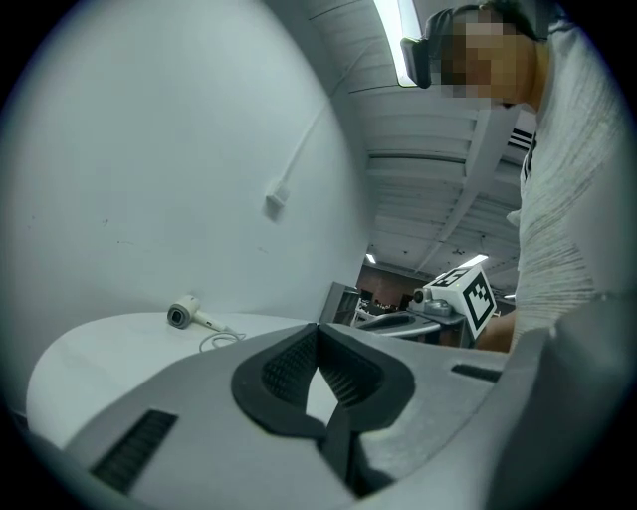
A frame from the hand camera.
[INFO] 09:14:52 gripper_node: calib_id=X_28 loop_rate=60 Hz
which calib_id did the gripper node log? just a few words calib_id is X_28
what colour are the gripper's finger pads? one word Black
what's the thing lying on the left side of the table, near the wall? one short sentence It's a hair dryer with its cord attached.
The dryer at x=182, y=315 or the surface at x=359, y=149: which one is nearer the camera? dryer at x=182, y=315
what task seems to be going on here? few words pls tabletop manipulation with handheld grippers
